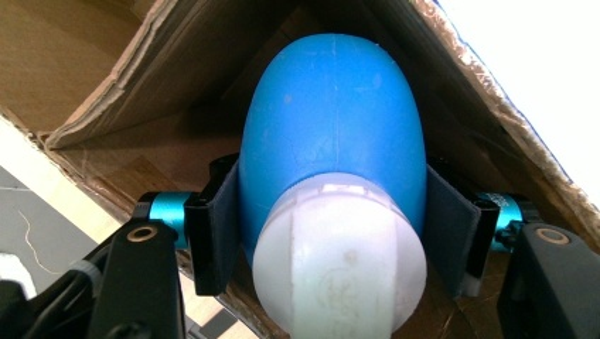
| the blue bulb at [333, 133] depth from viewpoint | 8.3 cm |
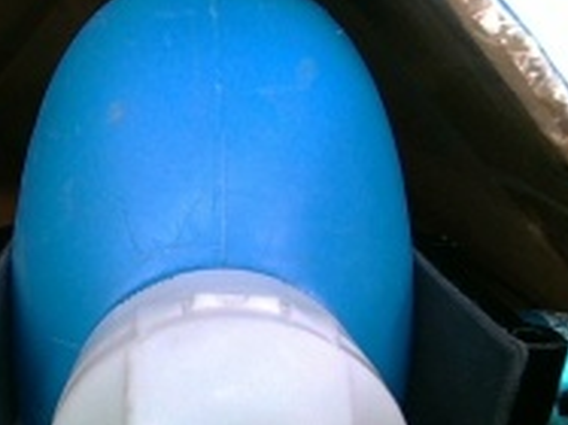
| the blue bottle at [214, 186] depth from viewpoint | 8.3 cm |
